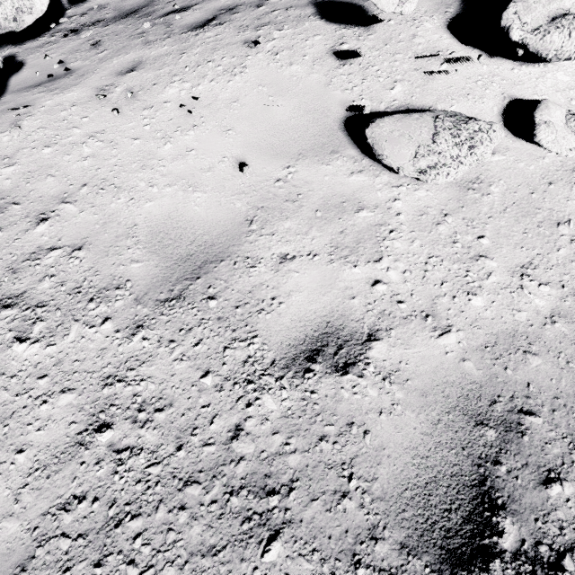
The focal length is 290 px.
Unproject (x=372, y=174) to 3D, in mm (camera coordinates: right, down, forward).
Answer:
(772, -1026, 2615)

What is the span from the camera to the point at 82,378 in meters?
1.81

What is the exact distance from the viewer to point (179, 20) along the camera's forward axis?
14.2 ft

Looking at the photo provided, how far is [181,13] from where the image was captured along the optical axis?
14.7 feet

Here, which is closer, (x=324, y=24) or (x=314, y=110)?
(x=314, y=110)

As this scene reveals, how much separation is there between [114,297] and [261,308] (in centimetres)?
108

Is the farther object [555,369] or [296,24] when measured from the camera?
[296,24]

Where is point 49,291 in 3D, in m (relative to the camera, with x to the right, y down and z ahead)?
(-1.75, 0.03, 2.12)

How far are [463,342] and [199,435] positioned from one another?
172 centimetres

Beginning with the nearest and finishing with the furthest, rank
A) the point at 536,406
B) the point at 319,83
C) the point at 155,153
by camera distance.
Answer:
the point at 536,406, the point at 155,153, the point at 319,83

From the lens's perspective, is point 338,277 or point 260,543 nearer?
point 260,543

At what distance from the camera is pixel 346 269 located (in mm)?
2141

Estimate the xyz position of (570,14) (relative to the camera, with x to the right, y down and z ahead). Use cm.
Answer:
(252, -243, 256)

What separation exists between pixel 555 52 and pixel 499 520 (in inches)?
149

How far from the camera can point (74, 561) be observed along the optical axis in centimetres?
137

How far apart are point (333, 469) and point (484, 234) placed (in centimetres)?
204

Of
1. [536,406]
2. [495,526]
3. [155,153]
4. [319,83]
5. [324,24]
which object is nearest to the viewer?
[495,526]

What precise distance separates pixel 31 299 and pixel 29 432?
93cm

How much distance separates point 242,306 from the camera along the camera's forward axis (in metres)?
2.02

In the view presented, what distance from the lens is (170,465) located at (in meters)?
1.57

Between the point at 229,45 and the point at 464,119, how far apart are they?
292 cm

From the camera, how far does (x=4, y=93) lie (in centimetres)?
385

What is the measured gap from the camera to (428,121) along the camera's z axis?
2.48 meters
